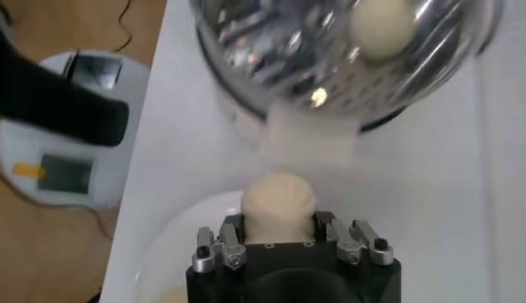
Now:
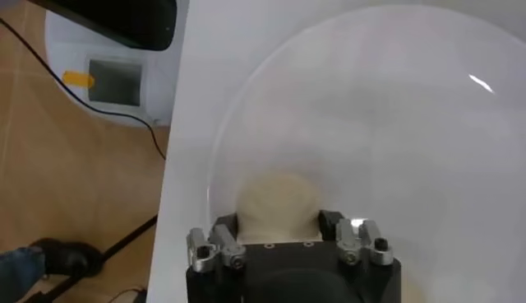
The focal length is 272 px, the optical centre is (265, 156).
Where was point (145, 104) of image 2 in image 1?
[93, 193]
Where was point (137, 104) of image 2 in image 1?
[86, 191]
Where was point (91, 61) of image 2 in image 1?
[44, 155]
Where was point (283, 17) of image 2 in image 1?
[186, 185]
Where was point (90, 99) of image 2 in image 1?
[39, 187]
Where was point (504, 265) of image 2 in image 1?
out of view
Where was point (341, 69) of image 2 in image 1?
[217, 221]
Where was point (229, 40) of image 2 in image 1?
[151, 200]
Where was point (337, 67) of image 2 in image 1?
[215, 220]
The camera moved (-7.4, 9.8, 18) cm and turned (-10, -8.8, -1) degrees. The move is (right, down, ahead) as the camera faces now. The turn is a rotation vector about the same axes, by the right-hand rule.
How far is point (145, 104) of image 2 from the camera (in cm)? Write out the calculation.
Same point in image 1: (93, 193)
Lens distortion: small
Without the rotation = (93, 193) rotated by (10, 8.8, 1) degrees = (148, 142)
Parallax in y = 142 - 104 = 38 px
Pixels from centre = 142 - 156 = -14 px
Depth = (focal length * move down - pixels from centre * move ahead) / parallax = (272 * 9.8 - (-14) * 18) / 38 = (2665.6 - (-252)) / 38 = 2917.6 / 38 = 76.8 cm
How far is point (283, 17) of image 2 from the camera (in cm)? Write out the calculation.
Same point in image 1: (186, 185)
Lens distortion: small
Without the rotation = (186, 185) rotated by (10, 8.8, 1) degrees = (230, 136)
Parallax in y = 136 - 17 = 119 px
Pixels from centre = 136 - 156 = -20 px
Depth = (focal length * move down - pixels from centre * move ahead) / parallax = (272 * 9.8 - (-20) * 18) / 119 = (2665.6 - (-360)) / 119 = 3025.6 / 119 = 25.4 cm
